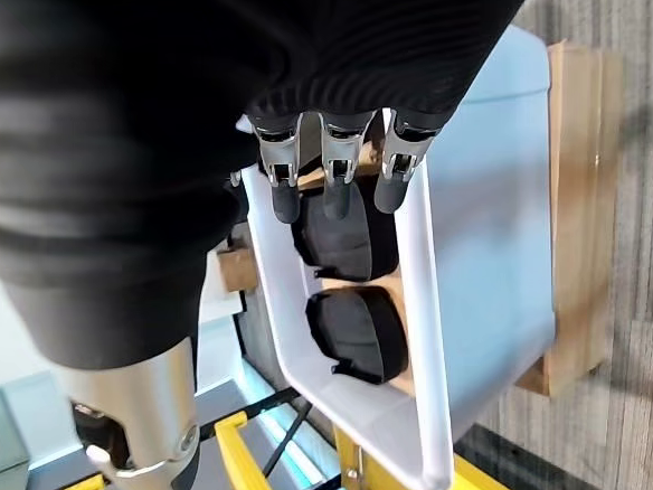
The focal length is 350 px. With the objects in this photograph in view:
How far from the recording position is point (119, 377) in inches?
2.34

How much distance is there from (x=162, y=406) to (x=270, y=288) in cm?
44.6

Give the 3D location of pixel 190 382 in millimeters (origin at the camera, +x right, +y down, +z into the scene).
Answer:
(-29, 29, 72)

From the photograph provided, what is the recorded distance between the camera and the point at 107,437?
64 mm

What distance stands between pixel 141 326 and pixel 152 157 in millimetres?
28

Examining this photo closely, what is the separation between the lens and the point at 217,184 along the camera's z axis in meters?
0.06

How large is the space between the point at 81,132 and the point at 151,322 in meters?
0.03

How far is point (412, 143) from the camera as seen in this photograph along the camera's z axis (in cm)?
12.2

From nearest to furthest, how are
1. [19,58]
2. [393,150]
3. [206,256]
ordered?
[19,58]
[206,256]
[393,150]

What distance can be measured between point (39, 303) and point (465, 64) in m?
0.09

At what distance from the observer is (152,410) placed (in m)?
0.07

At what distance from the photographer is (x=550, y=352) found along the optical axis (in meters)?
0.45

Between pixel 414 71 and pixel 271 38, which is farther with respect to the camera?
pixel 414 71

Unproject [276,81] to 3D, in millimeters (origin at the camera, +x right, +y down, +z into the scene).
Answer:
(-9, -28, 62)

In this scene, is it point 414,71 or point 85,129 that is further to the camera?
point 414,71

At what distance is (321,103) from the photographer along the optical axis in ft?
0.26

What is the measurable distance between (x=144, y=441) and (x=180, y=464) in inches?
0.51

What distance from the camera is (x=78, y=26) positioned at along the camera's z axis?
39 millimetres

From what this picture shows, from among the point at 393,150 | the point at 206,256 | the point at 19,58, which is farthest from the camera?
the point at 393,150

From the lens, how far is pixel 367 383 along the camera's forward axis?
0.46 meters

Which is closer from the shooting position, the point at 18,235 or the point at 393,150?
the point at 18,235

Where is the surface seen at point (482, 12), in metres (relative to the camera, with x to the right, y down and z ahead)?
(0.026, -0.039, 0.062)

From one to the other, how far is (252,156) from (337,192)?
0.11 metres
